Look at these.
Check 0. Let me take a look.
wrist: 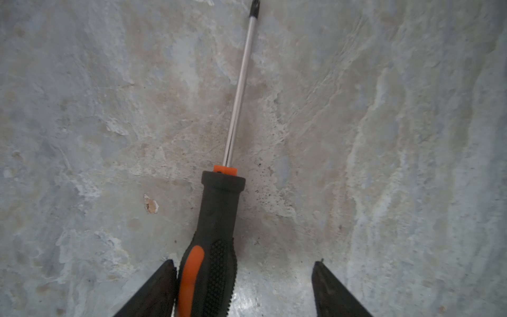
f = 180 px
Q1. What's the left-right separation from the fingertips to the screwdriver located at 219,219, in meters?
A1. 0.021 to the left

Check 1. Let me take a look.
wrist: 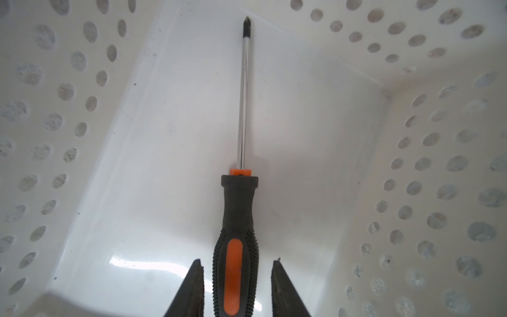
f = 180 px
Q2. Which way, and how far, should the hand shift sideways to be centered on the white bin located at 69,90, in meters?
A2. 0.097 to the left

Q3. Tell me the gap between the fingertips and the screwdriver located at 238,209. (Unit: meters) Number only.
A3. 0.031

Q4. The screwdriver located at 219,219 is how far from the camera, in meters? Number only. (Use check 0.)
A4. 0.093

